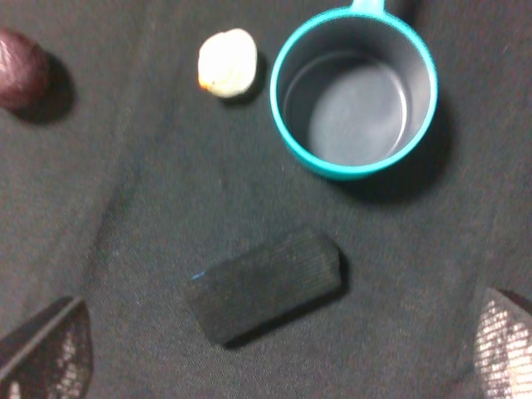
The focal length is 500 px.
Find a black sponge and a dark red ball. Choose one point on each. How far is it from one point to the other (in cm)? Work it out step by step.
Black sponge: pixel (243, 293), depth ≈ 37.6 cm
Dark red ball: pixel (25, 64), depth ≈ 37.9 cm
Difference across the image ≈ 23.4 cm
Depth difference = 37.9 - 37.6 = 0.3 cm
Distance = sqrt(difference across the image^2 + depth difference^2) = sqrt(23.4^2 + 0.3^2) = 23.4 cm
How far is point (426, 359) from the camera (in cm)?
39.5
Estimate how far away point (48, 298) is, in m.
0.410
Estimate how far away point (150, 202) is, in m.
0.414
